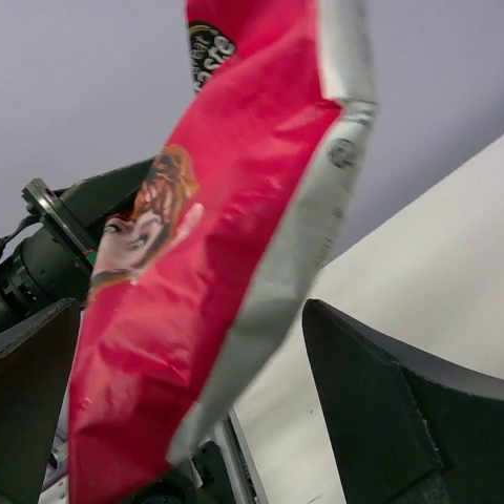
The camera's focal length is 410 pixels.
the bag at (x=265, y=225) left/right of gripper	Right
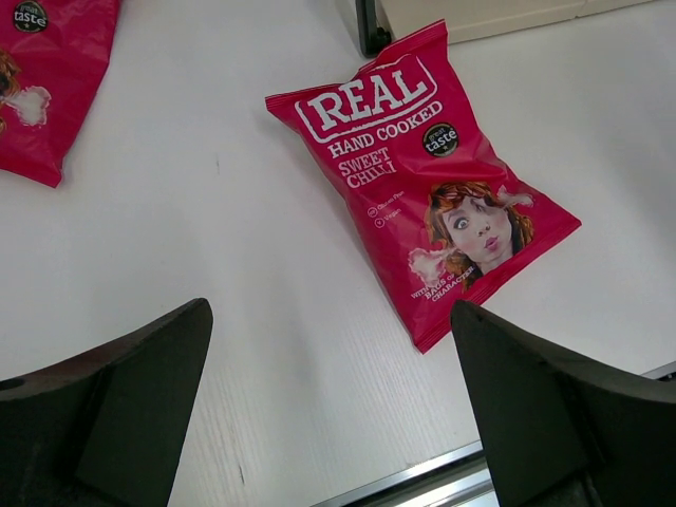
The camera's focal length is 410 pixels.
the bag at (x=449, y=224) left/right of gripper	Right
